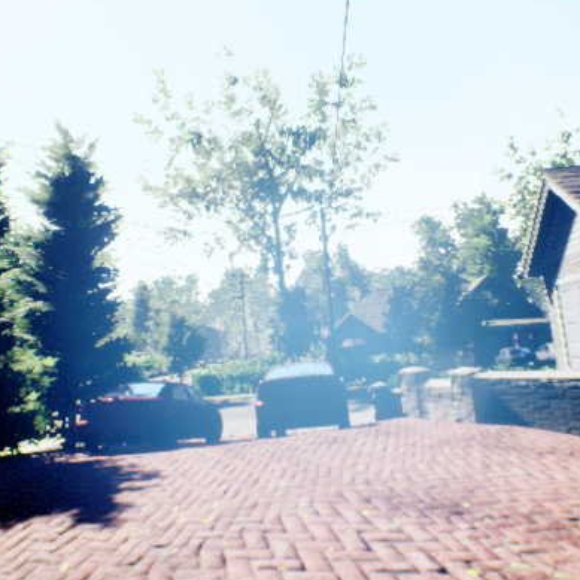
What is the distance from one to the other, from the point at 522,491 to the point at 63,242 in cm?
1709

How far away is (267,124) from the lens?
3405 cm

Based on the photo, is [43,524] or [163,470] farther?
[163,470]

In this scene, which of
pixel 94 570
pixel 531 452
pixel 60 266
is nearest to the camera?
pixel 94 570

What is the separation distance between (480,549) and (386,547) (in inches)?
28.8

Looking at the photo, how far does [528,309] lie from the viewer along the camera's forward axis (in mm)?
41779

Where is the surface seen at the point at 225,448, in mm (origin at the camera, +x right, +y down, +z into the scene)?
(-1044, 2636, 8242)

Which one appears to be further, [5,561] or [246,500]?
[246,500]

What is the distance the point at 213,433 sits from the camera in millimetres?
13841

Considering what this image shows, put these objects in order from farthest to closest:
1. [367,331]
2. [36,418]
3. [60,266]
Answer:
[367,331]
[60,266]
[36,418]

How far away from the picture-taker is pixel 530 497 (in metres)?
4.73

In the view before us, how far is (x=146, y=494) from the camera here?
5964 mm

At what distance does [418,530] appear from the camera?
13.7 ft

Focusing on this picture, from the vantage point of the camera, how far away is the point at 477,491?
4.97 metres

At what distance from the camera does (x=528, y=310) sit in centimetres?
4176

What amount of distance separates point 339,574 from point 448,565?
2.64ft

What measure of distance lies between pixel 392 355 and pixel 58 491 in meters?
29.6

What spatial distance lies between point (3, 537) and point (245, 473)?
265 centimetres

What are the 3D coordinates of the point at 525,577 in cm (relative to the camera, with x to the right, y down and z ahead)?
(165, 200, 332)

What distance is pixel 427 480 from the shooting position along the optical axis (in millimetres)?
5361

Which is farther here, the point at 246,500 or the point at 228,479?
the point at 228,479

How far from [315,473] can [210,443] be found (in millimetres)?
5304

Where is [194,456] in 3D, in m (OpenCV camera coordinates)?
(-1.48, 2.62, 7.79)
